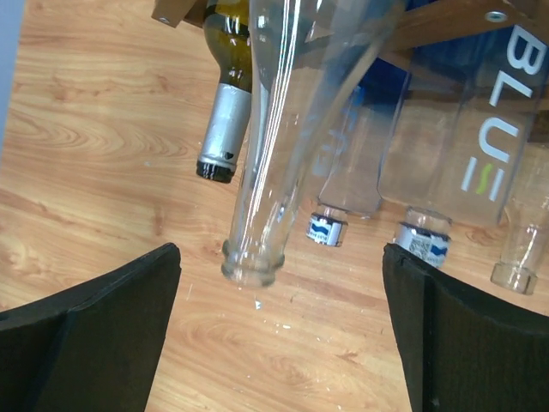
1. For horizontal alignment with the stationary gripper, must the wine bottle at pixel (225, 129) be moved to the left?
No.
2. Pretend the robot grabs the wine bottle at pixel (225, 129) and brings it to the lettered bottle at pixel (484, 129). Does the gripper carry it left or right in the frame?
right
